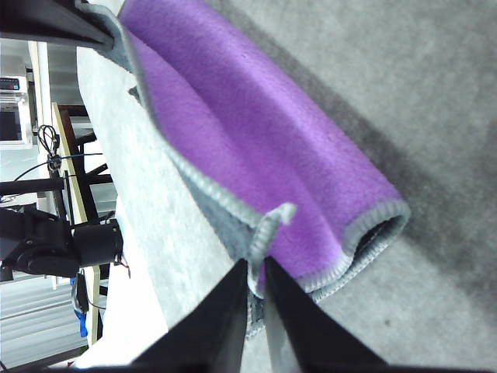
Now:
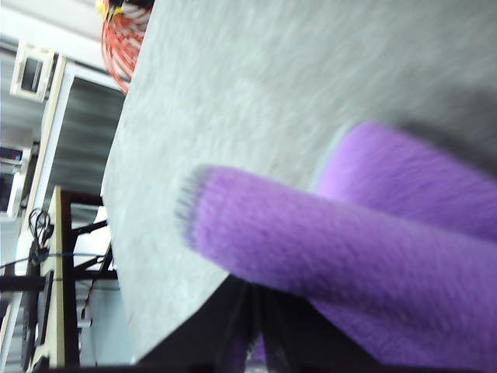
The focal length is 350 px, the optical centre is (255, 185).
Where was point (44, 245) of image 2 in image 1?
[56, 154]
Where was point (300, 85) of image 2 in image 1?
out of view
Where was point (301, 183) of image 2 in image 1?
hidden
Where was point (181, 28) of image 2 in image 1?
out of view
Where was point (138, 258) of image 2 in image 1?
[106, 125]
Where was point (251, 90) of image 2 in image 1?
out of view
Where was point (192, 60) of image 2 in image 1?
out of view
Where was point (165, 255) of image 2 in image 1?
[117, 113]
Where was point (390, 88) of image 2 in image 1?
out of view
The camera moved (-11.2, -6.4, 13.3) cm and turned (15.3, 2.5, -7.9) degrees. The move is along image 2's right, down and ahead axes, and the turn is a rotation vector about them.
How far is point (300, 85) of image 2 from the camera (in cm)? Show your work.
Match in image 1: out of view, so can't triangulate
Depth ≈ 21.5 cm
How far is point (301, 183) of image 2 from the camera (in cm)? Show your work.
Match in image 1: hidden, so can't triangulate
Depth ≈ 20.0 cm
